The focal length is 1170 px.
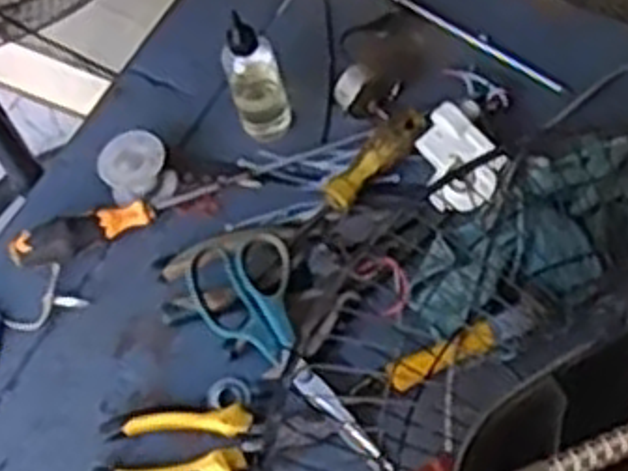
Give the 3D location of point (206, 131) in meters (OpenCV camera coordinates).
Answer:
(-0.089, -0.087, 0.984)

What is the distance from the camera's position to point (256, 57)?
882 mm

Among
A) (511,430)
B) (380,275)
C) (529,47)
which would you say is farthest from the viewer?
(529,47)

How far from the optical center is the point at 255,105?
934 mm

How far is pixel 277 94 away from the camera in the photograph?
93.3 cm

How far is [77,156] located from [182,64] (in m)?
0.12

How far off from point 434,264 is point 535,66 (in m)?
0.21

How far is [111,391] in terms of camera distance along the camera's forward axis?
2.887 feet

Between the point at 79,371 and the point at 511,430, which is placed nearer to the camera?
the point at 511,430

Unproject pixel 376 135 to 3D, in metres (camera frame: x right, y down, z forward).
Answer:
(0.049, -0.079, 0.922)

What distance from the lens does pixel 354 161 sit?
91.7cm

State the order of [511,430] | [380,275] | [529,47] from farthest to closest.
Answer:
1. [529,47]
2. [380,275]
3. [511,430]

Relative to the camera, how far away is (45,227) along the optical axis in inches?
36.09

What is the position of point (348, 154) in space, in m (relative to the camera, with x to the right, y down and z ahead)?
(0.028, -0.065, 0.939)

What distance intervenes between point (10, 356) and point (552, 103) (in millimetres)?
460

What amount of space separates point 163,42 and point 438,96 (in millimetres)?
250

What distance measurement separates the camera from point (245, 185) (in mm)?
939

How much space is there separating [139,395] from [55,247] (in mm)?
135

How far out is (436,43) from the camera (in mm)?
979

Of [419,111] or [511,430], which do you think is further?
[419,111]

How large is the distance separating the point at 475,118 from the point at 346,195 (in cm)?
11.9

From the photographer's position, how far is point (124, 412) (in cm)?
86.6
